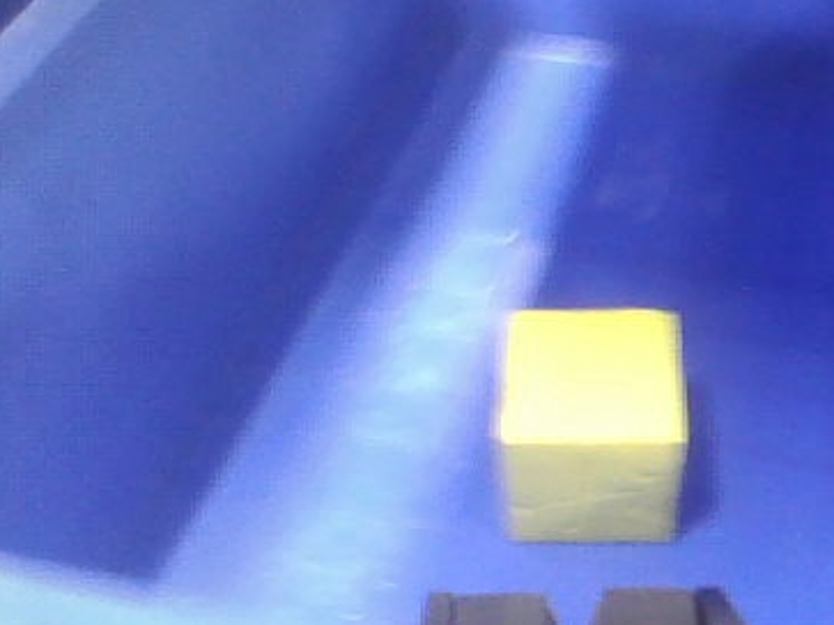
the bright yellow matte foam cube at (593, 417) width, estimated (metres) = 0.059
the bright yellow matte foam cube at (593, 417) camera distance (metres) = 0.355
